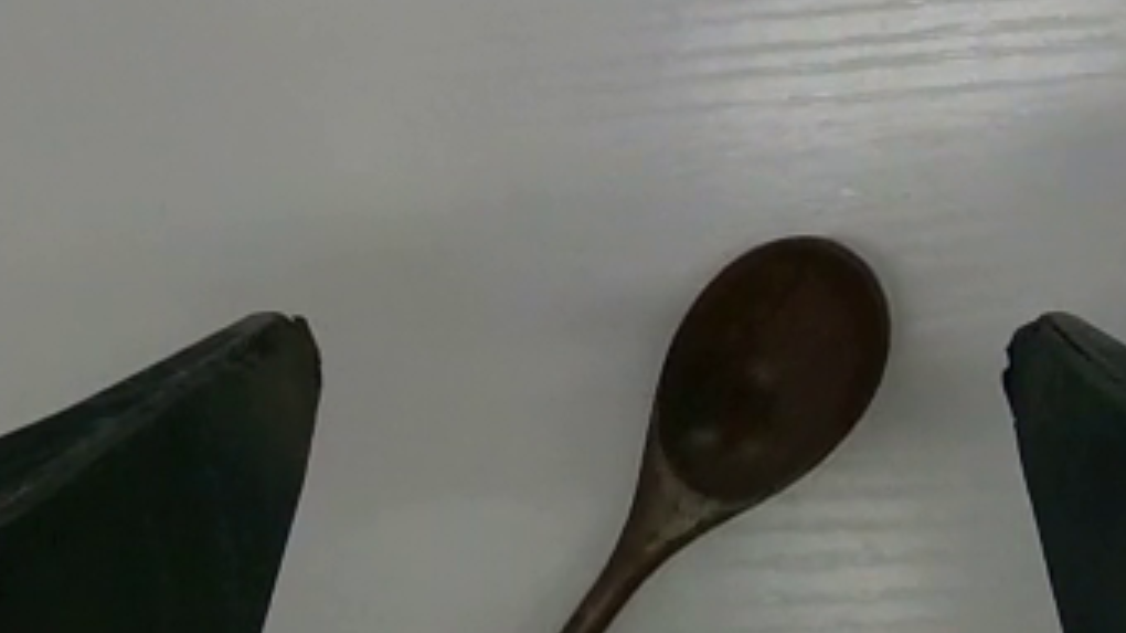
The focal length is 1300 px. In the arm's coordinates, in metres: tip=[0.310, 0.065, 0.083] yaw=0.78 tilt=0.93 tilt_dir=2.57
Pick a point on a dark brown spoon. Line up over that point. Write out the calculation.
Dark brown spoon: at (773, 372)
Spot straight below the gripper: (767, 300)
Error right in the picture ~ 0.001 m
Error up in the picture ~ -0.011 m
Picture right, in the arm's axes = (cos(yaw), sin(yaw)) = (cos(0.78), sin(0.78)) = (0.711, 0.703)
Picture up, in the arm's axes = (-sin(yaw), cos(yaw)) = (-0.703, 0.711)
Move = error right * picture right + error up * picture up = 0.001 * (0.711, 0.703) + (-0.011) * (-0.703, 0.711) = (0.008, -0.007) m
Target = tip + move = (0.310, 0.065) + (0.008, -0.007) = (0.318, 0.058) m
Distance to move = sqrt(0.008**2 + (-0.007)**2) = 0.011 m
Lined up before moving (within 0.02 m)? 0.011 < 0.02, so yes
